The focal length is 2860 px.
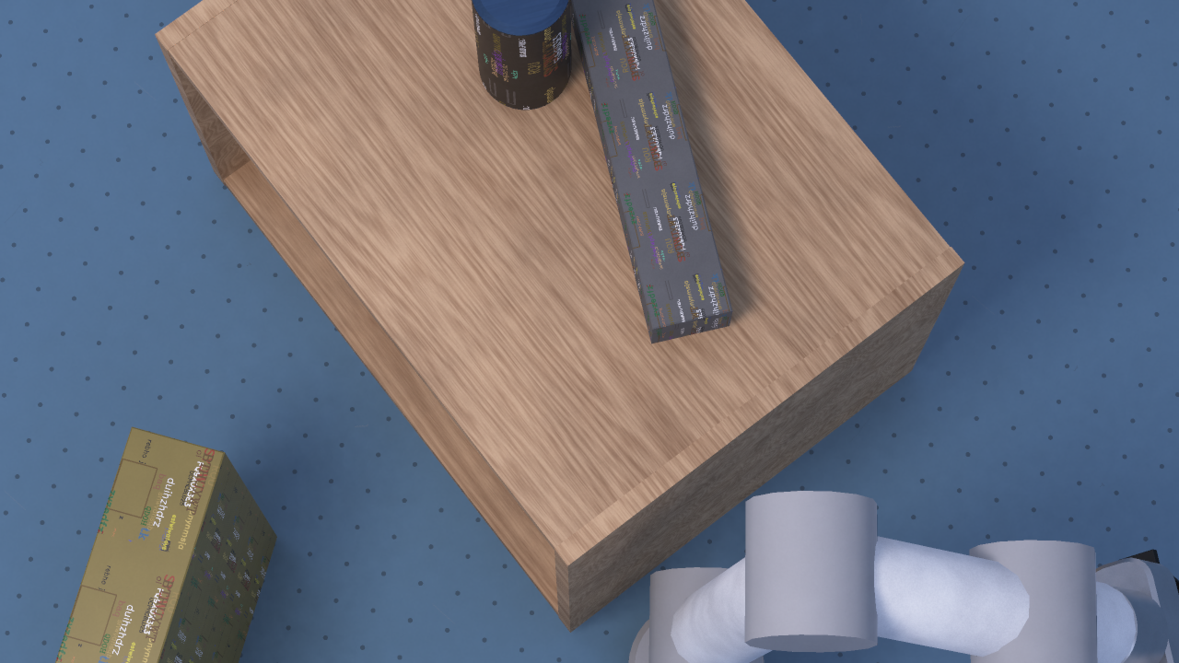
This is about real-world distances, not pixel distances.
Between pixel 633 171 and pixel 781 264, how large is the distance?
0.102 metres

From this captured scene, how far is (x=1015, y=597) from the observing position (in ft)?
4.766

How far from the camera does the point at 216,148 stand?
1.840m

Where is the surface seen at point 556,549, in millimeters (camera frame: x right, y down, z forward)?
(-18, 120, 1578)

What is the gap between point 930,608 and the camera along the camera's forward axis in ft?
4.688

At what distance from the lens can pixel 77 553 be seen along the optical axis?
185.2 centimetres

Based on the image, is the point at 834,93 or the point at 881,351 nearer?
the point at 881,351

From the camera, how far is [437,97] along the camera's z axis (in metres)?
1.641

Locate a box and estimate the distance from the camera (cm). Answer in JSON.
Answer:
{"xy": [651, 168], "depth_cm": 159.3}

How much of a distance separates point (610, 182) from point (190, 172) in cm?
39.8

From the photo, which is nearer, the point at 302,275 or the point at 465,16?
the point at 465,16

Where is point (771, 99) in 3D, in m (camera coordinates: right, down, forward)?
(0.104, -0.133, 1.641)

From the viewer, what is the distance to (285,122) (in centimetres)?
163.7

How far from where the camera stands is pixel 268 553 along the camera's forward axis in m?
1.836

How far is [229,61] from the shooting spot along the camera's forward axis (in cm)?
164.6

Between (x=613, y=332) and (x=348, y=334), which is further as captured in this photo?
(x=348, y=334)

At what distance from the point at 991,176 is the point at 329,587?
1.696 feet

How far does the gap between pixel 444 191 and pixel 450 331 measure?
0.082m
